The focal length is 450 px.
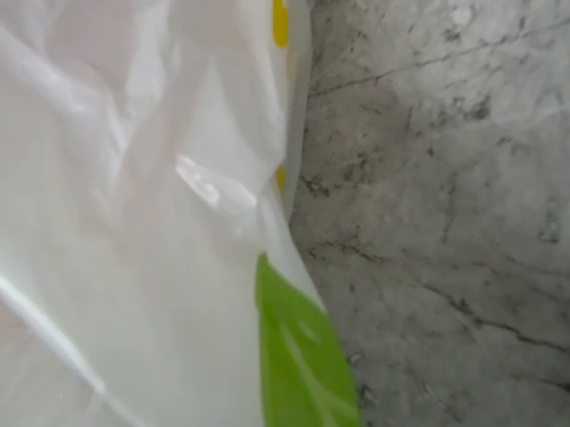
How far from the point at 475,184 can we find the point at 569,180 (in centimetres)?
1.7

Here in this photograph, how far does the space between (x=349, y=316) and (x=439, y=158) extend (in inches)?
1.60

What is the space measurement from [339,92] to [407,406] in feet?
0.23

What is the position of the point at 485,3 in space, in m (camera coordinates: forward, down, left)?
(0.093, -0.042, -0.042)

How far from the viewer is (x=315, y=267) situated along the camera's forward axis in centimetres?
11.3

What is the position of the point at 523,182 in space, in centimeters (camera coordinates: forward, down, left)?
(9.2, -0.6, -4.9)

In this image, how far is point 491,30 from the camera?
0.09m

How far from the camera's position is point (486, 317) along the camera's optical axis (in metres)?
0.10

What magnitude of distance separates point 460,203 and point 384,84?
0.03 meters

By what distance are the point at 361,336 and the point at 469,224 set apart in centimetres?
3.5

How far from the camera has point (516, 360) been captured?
94mm

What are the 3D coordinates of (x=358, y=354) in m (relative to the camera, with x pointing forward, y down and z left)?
(0.110, 0.031, -0.017)

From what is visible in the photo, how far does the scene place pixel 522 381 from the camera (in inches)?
3.70

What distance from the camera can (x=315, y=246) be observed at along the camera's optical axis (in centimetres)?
11.2

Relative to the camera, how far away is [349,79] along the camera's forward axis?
10.5cm

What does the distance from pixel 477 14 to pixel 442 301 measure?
0.191 feet

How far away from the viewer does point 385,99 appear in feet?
0.34

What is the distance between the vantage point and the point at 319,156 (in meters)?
0.11
